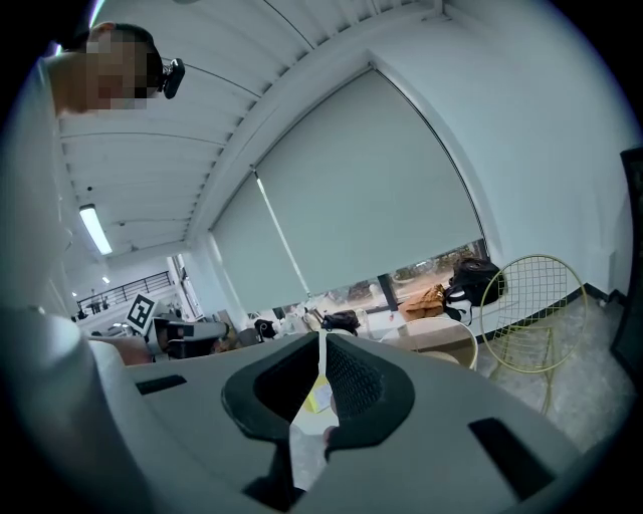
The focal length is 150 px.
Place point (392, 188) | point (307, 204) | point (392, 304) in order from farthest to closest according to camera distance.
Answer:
1. point (307, 204)
2. point (392, 304)
3. point (392, 188)

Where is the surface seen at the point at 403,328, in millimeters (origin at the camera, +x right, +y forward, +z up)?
(604, 981, -510)

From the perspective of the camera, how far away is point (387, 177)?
3.486 feet

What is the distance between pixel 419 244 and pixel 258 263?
1937 millimetres

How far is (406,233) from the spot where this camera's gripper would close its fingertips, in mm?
1226

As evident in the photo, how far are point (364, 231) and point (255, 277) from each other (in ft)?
5.63

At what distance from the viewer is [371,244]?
1257mm

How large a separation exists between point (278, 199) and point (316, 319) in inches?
57.04

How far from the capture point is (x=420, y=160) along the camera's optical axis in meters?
0.91

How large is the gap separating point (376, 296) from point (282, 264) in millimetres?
1225

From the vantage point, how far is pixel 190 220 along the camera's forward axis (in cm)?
243.2

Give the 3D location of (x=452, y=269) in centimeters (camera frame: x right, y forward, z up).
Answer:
(125.3, 118.3, -9.6)

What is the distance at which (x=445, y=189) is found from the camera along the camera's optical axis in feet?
2.87

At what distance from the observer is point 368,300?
185.8 centimetres

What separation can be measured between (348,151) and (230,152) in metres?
1.44

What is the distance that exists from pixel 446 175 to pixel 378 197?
0.56 m

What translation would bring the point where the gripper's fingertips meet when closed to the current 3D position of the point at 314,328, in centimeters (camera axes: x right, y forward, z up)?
(-6.1, 147.9, -71.1)

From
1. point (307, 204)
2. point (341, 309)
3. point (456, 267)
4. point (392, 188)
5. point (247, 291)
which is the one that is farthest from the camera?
point (247, 291)

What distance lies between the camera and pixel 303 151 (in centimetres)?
134.4

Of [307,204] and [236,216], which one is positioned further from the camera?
[236,216]

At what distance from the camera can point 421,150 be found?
2.895 feet

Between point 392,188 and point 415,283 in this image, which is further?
point 415,283

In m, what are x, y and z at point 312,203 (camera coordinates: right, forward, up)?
(-0.081, 1.437, 0.552)

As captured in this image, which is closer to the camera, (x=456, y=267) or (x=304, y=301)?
(x=456, y=267)

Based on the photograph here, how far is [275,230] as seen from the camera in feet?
5.77

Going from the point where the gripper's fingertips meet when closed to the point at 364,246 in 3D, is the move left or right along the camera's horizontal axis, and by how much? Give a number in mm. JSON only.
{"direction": "right", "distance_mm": 381}

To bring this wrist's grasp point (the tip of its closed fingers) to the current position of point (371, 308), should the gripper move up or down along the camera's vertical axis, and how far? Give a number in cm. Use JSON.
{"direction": "down", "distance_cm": 46.7}
